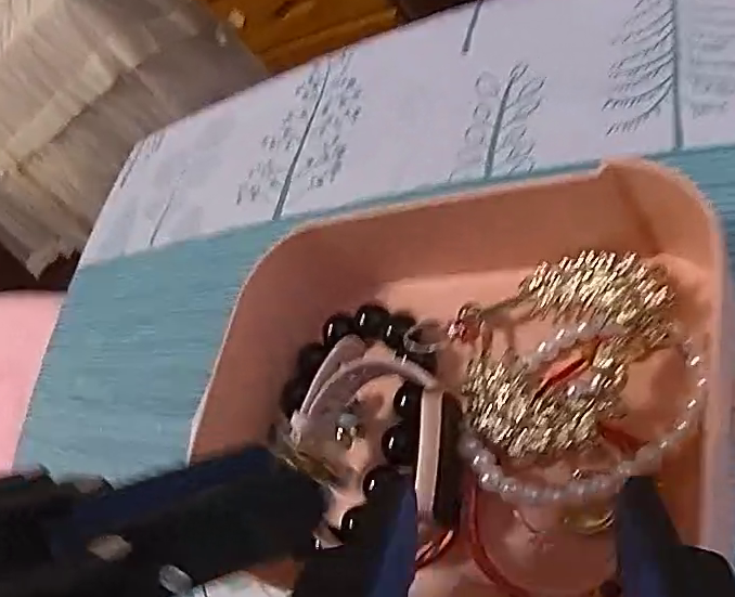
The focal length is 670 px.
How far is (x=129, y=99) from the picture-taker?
121.8cm

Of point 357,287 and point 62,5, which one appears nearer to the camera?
point 357,287

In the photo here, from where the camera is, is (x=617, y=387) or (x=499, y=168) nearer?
(x=617, y=387)

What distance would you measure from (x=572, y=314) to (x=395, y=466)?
0.259 ft

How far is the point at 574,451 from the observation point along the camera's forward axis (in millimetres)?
179

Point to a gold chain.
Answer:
[583, 286]

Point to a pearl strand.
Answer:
(572, 487)

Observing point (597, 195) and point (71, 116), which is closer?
point (597, 195)

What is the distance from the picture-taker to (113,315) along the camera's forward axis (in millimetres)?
428

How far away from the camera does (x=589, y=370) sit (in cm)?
19.8

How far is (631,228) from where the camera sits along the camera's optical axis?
19.6 centimetres

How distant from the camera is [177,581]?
4.63 inches

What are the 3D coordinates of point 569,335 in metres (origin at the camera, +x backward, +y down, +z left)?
(-0.206, 0.012, -0.065)

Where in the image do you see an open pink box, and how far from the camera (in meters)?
(486, 232), 0.221 meters

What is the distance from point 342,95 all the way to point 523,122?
0.139 m

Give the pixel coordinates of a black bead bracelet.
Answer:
(366, 329)

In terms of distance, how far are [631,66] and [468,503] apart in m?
0.193

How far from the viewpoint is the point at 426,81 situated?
1.109 feet

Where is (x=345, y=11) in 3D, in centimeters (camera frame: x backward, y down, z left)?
(-100.8, -46.1, 5.3)

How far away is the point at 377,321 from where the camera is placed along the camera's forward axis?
0.254 m

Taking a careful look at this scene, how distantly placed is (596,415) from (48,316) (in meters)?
0.852
